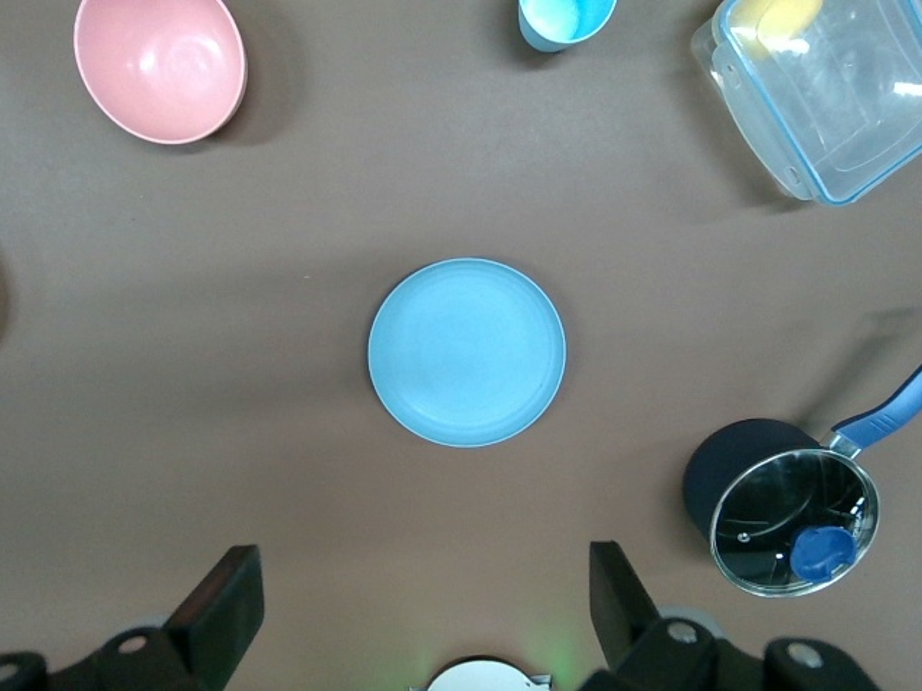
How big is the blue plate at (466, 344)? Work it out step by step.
Real size ~ 20.0 cm
Edge pixels: (369, 352), (565, 352)
Size in pixels = 565 - 369 = 196 px
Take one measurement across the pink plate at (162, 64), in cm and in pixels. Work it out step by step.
Real size ~ 13.2 cm
Edge pixels: (81, 71), (245, 71)
Size in pixels = 245 - 81 = 164 px
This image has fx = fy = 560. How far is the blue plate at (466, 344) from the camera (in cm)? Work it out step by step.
Distance from the camera = focal length * real size / size in pixels = 560 * 20.0 / 196 = 57.1 cm
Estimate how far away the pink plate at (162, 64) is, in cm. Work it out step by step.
Distance from the camera = focal length * real size / size in pixels = 560 * 13.2 / 164 = 45.1 cm
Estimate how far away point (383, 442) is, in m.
0.607
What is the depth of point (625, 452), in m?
0.616
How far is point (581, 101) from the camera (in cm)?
51.3
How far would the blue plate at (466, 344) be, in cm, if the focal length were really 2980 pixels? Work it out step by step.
Distance from the camera = focal length * real size / size in pixels = 2980 * 20.0 / 196 = 304.1 cm
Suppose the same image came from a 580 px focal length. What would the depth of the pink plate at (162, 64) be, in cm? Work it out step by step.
Distance from the camera = focal length * real size / size in pixels = 580 * 13.2 / 164 = 46.7 cm
